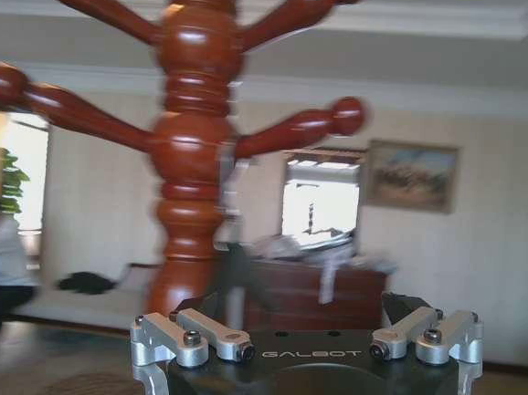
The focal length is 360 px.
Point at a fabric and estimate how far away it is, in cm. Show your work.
Position in the image: (6, 254)
Edge pixels: (12, 218), (12, 285)
Apparent span = 285 - 218 = 67 px
Physical span ≈ 52.3 cm
Distance from the camera = focal length × physical span / apparent span = 360 × 52.3 / 67 = 281.0 cm
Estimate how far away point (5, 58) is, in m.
3.472
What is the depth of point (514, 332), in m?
3.232
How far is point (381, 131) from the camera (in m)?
3.314
